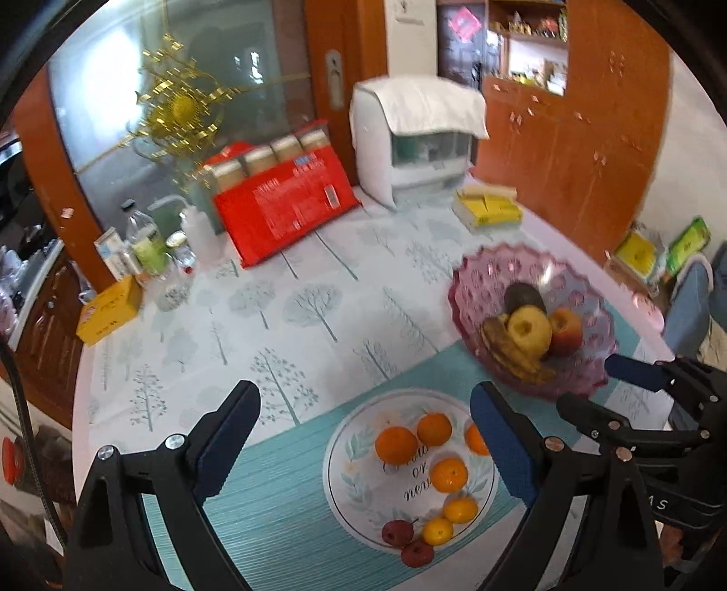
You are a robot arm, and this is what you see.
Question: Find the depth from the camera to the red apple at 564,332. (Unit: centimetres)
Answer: 30.6 cm

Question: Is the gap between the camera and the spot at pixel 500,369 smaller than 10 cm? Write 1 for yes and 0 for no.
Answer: 0

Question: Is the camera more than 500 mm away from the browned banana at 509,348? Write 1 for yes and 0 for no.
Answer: 0

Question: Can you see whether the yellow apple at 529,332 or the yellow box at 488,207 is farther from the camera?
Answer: The yellow box

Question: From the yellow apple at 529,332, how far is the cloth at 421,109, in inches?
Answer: 17.4 in

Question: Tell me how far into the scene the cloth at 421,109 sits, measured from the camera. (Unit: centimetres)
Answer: 42.9 cm

